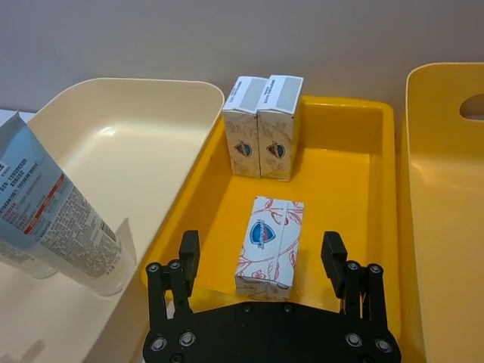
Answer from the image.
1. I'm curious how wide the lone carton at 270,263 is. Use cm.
That'd be about 3.4 centimeters.
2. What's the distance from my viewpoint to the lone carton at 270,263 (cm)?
Roughly 18.0 centimeters.
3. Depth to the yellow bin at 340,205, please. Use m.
Close to 0.320 meters.
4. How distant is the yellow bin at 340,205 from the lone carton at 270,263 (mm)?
I get 167 millimeters.
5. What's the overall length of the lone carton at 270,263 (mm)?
Looks like 64 millimeters.
